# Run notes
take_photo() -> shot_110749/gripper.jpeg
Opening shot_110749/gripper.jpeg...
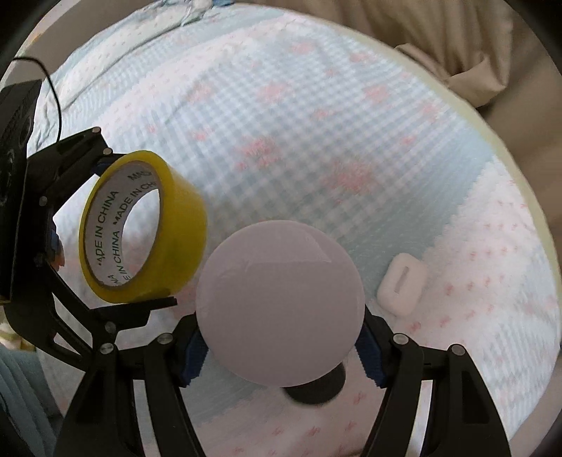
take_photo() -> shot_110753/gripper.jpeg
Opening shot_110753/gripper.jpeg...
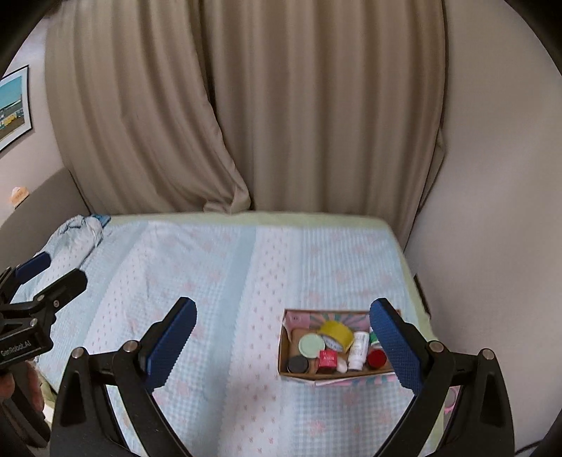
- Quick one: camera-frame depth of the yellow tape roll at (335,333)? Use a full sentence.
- Relative to the camera, the yellow tape roll at (335,333) sits at a depth of 477 millimeters.
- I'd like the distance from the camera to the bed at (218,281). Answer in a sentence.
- The distance from the camera to the bed at (218,281) comes out to 707 millimeters.
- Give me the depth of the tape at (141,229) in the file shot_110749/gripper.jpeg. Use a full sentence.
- Along the camera's viewing axis, the tape at (141,229) in the file shot_110749/gripper.jpeg is 224 millimeters out.
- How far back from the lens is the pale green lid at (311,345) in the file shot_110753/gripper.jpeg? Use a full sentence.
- The z-distance from the camera to the pale green lid at (311,345) in the file shot_110753/gripper.jpeg is 492 millimeters.
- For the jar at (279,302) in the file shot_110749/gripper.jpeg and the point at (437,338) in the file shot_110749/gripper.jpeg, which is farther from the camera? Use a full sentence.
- Of the jar at (279,302) in the file shot_110749/gripper.jpeg and the point at (437,338) in the file shot_110749/gripper.jpeg, the one sitting further away is the point at (437,338) in the file shot_110749/gripper.jpeg.
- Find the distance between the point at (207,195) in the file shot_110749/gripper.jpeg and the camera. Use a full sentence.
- The image puts the point at (207,195) in the file shot_110749/gripper.jpeg at a depth of 228 millimeters.
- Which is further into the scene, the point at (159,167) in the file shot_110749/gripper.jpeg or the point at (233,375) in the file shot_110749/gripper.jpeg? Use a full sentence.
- Out of the point at (159,167) in the file shot_110749/gripper.jpeg and the point at (233,375) in the file shot_110749/gripper.jpeg, the one further from the camera is the point at (233,375) in the file shot_110749/gripper.jpeg.
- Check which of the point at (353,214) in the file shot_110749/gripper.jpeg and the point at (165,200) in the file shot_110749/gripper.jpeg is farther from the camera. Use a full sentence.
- For the point at (353,214) in the file shot_110749/gripper.jpeg versus the point at (165,200) in the file shot_110749/gripper.jpeg, the deeper object is the point at (353,214) in the file shot_110749/gripper.jpeg.
